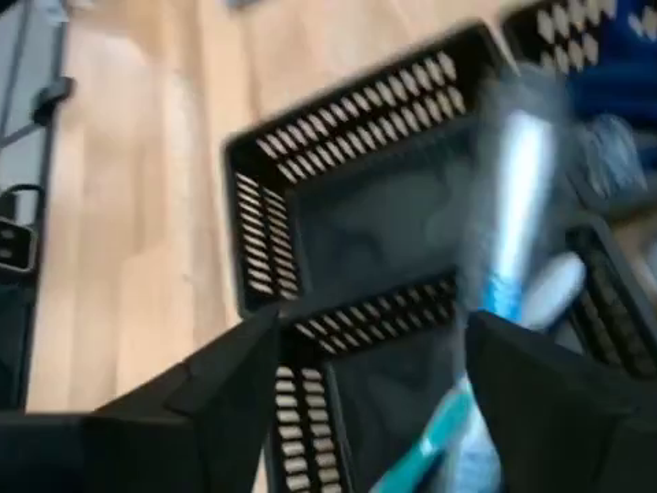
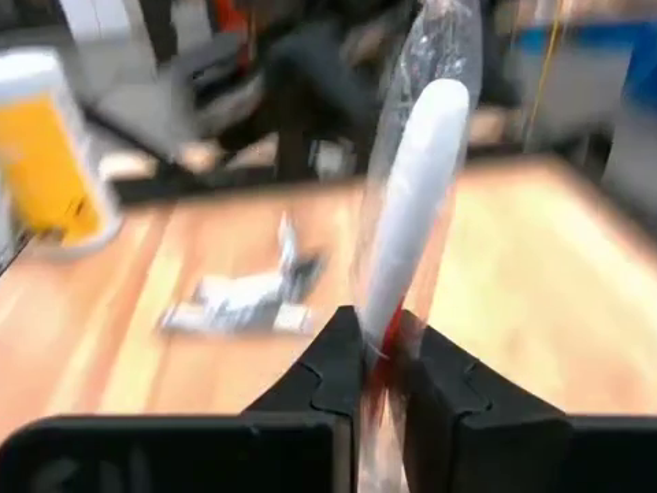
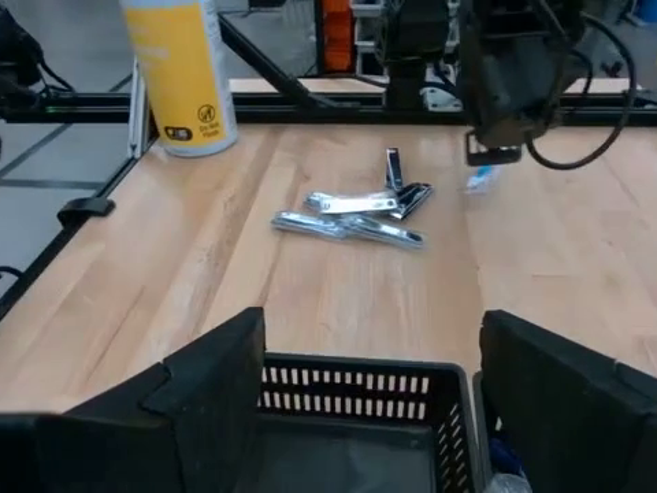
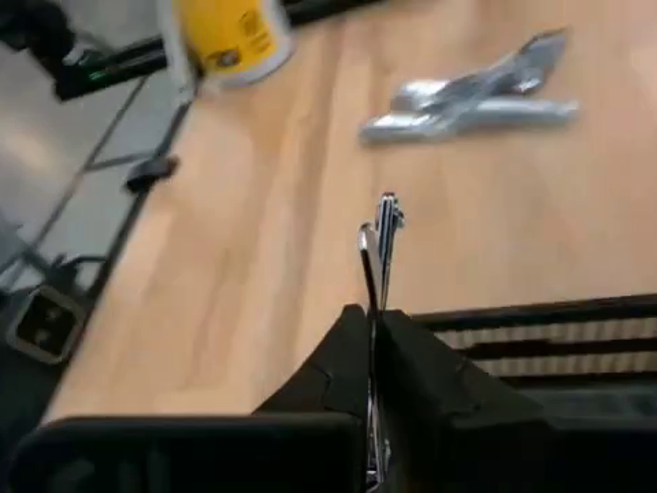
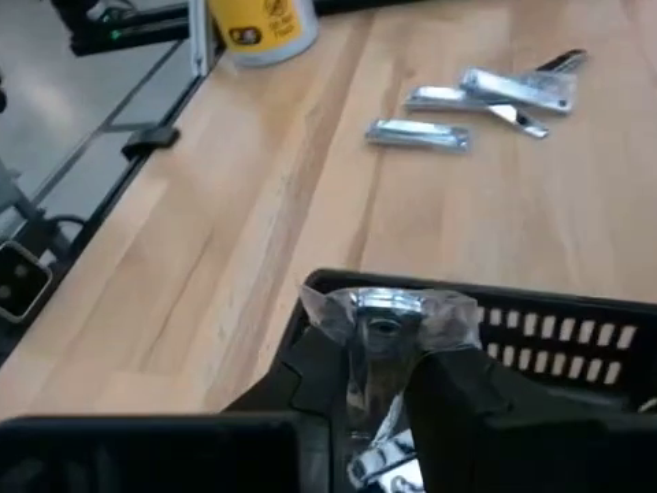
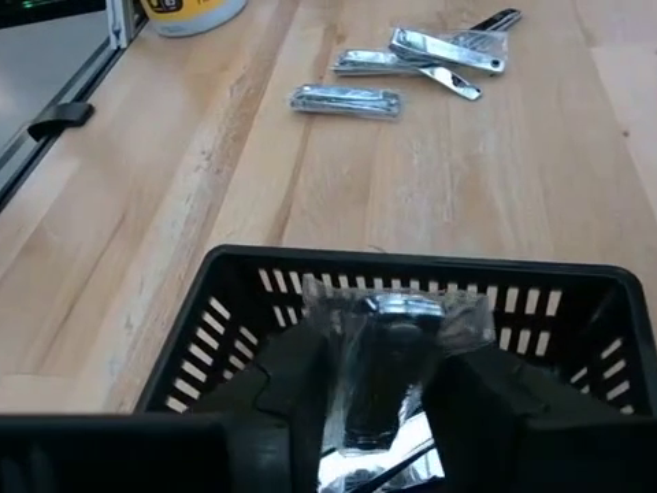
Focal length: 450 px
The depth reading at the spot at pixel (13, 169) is 35.7 cm.
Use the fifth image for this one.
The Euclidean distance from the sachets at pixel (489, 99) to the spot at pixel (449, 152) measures 5.5 cm.
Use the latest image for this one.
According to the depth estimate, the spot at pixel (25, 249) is 28.8 cm from the camera.
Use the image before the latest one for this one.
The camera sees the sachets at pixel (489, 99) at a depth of 32.7 cm.
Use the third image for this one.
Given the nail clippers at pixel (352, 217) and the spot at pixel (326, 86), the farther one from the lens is the spot at pixel (326, 86).
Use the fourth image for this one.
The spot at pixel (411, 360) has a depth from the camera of 7.5 cm.
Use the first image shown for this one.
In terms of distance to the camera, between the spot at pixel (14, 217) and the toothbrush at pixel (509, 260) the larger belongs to the spot at pixel (14, 217).
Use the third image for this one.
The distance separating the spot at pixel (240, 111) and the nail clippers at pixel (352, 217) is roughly 30.0 cm.
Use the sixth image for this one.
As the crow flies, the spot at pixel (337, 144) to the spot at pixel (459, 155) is 7.7 cm.
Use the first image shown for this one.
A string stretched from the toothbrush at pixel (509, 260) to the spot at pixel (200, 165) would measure 24.4 cm.
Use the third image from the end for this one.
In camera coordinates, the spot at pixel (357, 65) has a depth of 43.7 cm.
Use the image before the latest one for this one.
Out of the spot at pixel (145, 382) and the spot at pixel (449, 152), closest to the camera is the spot at pixel (145, 382).
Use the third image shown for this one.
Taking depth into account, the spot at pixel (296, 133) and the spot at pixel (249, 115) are 8.2 cm apart.
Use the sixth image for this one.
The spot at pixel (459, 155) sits 25.8 cm from the camera.
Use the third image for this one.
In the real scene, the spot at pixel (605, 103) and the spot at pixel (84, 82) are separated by 311.3 cm, point to point.
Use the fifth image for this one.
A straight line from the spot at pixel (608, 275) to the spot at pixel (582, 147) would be 10.3 cm long.
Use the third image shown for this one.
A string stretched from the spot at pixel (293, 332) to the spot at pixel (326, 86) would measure 48.5 cm.
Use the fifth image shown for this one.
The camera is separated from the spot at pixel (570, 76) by 30.9 cm.
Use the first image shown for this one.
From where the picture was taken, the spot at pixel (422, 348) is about 22.0 cm away.
